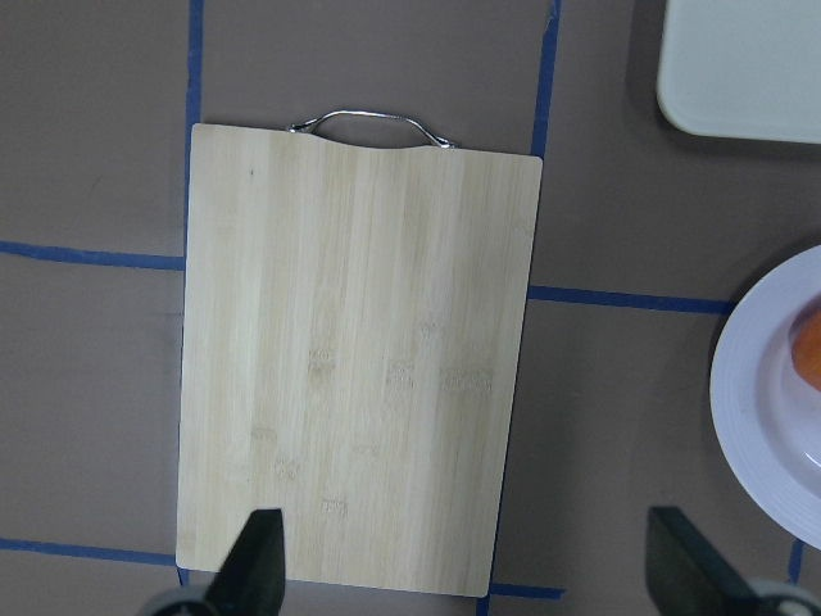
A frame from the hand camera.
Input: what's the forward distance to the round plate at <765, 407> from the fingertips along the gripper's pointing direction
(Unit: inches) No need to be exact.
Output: approx. 10 in
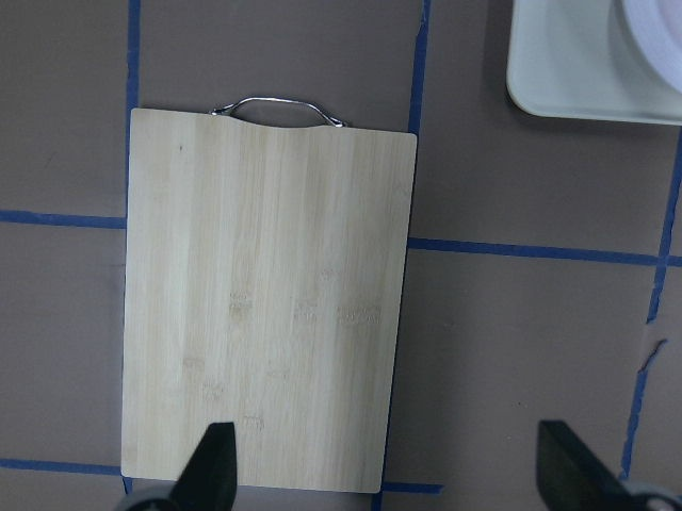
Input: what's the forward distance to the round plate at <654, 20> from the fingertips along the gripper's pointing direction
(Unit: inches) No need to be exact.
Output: approx. 11 in
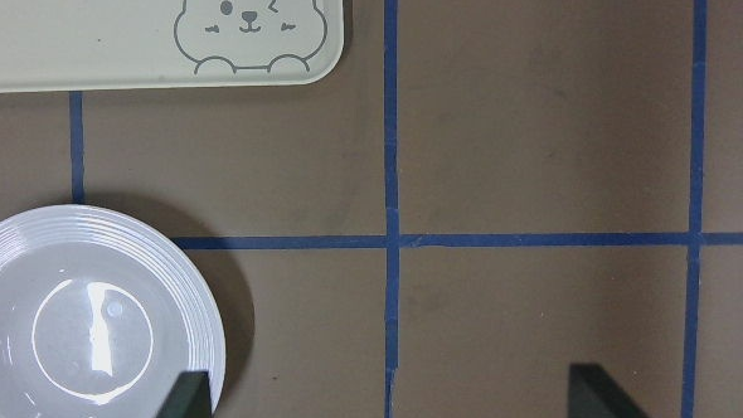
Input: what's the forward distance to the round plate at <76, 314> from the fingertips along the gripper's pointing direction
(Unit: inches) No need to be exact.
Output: approx. 11 in
